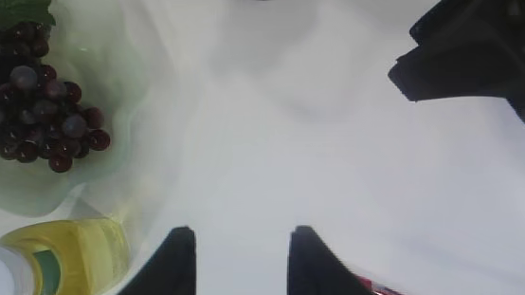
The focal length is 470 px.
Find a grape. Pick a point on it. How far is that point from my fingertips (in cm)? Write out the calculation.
Where the fingertips would meet: at (242, 259), depth: about 12.0 cm
Grape: at (23, 76), depth: about 36.0 cm
Ahead = object depth - fingertip depth = 36.0 - 12.0 = 24.0 cm
Right of the fingertips: about -16.3 cm
Down from the fingertips: about -7.8 cm
Straight-line distance = sqrt(ahead^2 + right^2 + down^2) = sqrt(24.0^2 + (-16.3)^2 + (-7.8)^2) = 30.0 cm
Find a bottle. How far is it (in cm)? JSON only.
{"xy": [45, 269], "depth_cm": 25.8}
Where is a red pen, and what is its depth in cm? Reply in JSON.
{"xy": [389, 294], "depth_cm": 41.5}
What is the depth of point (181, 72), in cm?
45.5
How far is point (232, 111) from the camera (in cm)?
44.9
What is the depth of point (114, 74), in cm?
43.8
